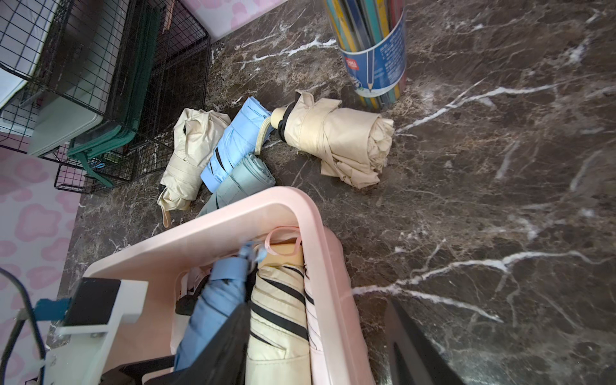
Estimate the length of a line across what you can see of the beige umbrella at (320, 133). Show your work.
True size: about 16.2 cm
Opposite edges: (271, 116), (386, 157)
Size in pixels = sqrt((386 - 271)^2 + (157 - 116)^2) = 122 px
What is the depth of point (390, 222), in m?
0.26
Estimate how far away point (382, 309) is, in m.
0.24
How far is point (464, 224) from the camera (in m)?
0.23
